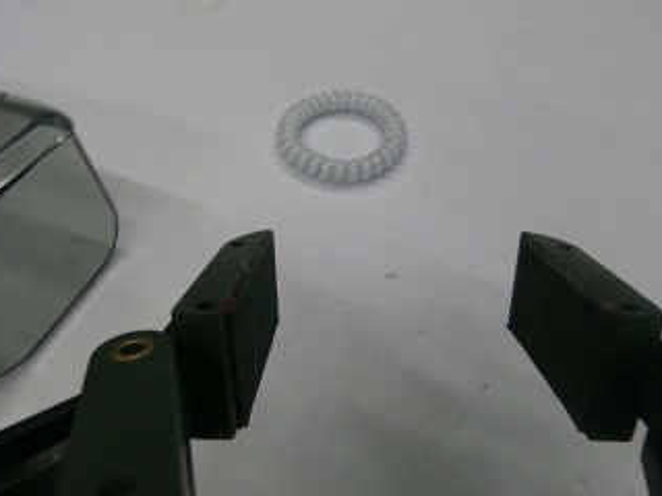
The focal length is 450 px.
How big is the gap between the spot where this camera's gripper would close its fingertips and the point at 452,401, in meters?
0.039

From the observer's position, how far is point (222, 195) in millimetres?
167

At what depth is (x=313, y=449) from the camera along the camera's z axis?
0.112 m

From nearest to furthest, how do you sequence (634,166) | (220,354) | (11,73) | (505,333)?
(220,354) < (505,333) < (634,166) < (11,73)

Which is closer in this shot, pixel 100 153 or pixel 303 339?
pixel 303 339

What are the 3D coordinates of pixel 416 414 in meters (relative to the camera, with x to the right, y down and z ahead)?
(0.023, 0.044, 0.117)

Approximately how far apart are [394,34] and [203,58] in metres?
0.100

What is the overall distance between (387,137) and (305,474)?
0.125 m

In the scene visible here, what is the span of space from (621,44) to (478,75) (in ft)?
0.300

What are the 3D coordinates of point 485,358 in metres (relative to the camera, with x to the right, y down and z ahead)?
(0.044, 0.032, 0.126)

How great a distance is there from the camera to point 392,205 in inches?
6.39

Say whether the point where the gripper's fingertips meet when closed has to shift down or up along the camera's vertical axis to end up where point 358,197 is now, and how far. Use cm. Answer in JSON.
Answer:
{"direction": "up", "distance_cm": 2.5}

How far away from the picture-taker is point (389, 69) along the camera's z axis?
218mm

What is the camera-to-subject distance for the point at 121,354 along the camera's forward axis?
67 mm

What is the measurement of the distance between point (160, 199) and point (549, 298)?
0.135 metres

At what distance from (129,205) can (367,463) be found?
0.390 feet

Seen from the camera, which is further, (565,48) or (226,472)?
(565,48)

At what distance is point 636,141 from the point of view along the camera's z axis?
183 millimetres

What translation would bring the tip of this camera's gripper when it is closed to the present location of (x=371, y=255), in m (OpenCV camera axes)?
(-0.002, -0.004, 0.037)

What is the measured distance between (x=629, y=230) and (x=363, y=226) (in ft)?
0.312

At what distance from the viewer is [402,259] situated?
148 millimetres

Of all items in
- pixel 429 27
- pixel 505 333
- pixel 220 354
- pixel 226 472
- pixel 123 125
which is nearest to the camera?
pixel 220 354

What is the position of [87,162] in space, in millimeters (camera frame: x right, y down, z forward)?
(-68, -24, 130)

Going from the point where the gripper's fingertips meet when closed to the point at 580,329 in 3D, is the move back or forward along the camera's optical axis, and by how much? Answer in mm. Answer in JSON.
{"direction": "back", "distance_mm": 38}

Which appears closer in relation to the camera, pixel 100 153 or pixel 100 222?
pixel 100 222

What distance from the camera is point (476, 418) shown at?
0.378ft

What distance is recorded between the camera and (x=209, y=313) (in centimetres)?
6.9
